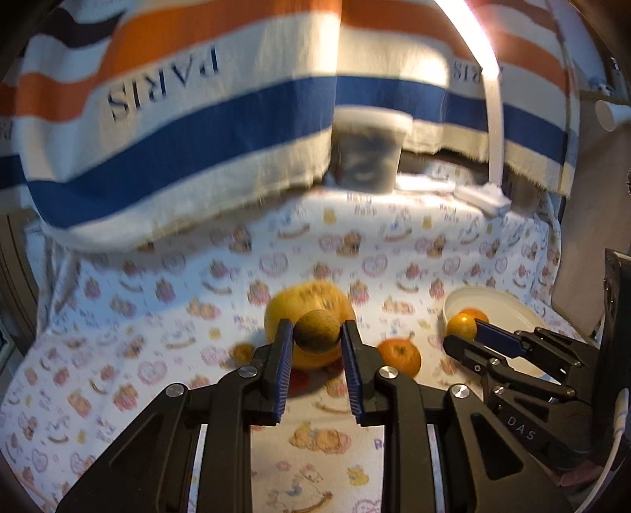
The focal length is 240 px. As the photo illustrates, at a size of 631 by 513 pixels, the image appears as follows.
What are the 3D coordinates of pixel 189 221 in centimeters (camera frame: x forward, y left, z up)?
(21.0, 12.0, 4.1)

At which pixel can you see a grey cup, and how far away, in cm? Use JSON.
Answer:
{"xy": [369, 152], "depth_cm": 25.9}

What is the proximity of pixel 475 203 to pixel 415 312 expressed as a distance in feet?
0.622

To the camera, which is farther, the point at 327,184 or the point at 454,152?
the point at 454,152

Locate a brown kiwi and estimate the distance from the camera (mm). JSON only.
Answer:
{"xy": [318, 330], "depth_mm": 112}

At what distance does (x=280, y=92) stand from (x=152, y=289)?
0.283m

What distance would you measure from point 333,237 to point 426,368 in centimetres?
18.5

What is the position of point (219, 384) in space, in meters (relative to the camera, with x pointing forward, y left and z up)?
(0.070, 0.032, -0.041)

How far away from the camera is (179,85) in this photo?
15.8 cm

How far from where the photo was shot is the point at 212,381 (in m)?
0.200

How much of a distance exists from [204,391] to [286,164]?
20.2cm

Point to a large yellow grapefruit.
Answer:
(312,304)

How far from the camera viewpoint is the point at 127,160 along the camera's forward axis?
0.558 ft

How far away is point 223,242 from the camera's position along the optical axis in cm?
27.4

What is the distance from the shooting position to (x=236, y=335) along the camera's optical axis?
0.260 meters

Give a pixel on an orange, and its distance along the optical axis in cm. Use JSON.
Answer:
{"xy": [399, 355], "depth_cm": 20.1}

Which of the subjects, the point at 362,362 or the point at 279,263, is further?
the point at 279,263

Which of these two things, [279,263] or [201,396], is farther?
[279,263]

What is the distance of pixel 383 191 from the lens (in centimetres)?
28.8

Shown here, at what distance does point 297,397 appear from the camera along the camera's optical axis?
195 millimetres

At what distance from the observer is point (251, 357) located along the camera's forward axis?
0.216m
